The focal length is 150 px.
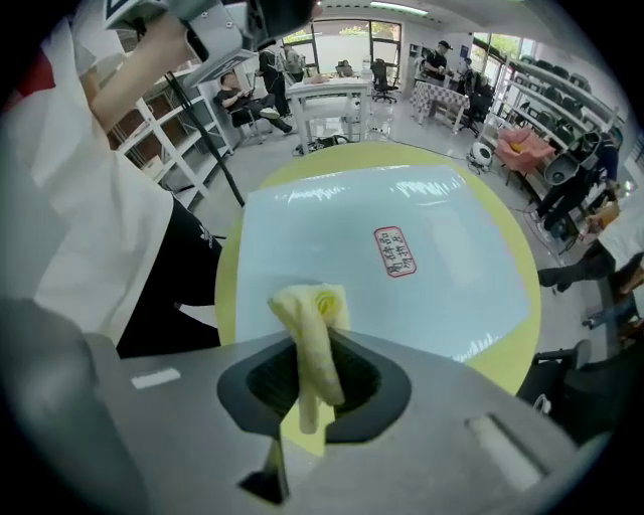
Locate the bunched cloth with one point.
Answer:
(310, 331)

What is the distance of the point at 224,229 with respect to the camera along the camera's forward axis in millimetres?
1289

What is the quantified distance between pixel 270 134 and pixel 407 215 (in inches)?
118.92

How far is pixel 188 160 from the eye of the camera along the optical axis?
65.73 inches

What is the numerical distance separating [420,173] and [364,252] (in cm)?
15.3

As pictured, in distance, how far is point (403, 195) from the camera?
6.35 inches

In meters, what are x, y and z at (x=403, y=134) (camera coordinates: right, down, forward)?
(1.281, -1.782, 1.760)

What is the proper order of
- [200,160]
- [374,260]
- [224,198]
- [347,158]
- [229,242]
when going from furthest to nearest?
1. [200,160]
2. [224,198]
3. [347,158]
4. [229,242]
5. [374,260]

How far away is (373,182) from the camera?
0.175 meters

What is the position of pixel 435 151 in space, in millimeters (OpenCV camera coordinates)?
(1578, -1365, 1512)

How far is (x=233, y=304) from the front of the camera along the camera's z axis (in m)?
0.191

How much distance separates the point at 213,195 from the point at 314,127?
6.466ft

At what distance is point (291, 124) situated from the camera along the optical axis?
2.290m

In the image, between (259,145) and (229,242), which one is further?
(259,145)

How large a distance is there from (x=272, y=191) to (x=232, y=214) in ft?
4.680

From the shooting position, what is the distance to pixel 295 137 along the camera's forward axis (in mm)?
1977

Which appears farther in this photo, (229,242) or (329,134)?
(329,134)

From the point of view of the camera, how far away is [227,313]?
0.186 meters
